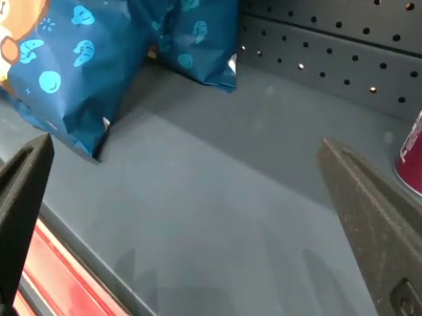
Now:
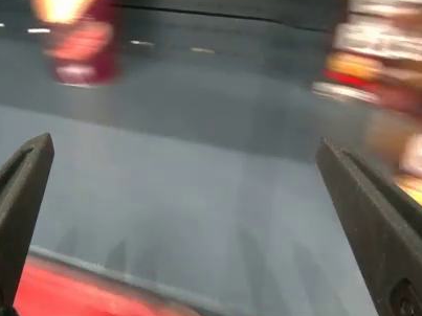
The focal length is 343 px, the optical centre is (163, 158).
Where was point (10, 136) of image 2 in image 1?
[335, 266]
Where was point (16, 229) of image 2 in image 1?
on the gripper
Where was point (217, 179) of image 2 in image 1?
out of view
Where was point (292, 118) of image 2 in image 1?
out of view
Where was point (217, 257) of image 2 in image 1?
out of view
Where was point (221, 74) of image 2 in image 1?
out of view
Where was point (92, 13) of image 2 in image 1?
out of view
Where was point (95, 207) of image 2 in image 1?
out of view
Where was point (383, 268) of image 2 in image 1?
on the gripper
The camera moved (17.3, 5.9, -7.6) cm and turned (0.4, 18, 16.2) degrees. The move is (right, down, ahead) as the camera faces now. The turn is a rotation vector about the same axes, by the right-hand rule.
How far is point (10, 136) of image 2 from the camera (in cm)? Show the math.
Match in image 1: (335, 266)
Lens distortion: small
Without the rotation = (335, 266) rotated by (-0.4, -18, -16.2) degrees = (237, 224)
Parallax in x = 237 - 10 = 227 px
Pixels from centre = 237 - 163 = 74 px
Depth = (focal length * move right - pixels from centre * move ahead) / parallax = (343 * 17.3 - 74 * (-7.6)) / 227 = (5933.9 - (-562.4)) / 227 = 6496.3 / 227 = 28.6 cm
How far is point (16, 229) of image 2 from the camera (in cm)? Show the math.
Match in image 1: it moves with the camera, so can't triangulate
Estimated depth ~ 9.0 cm
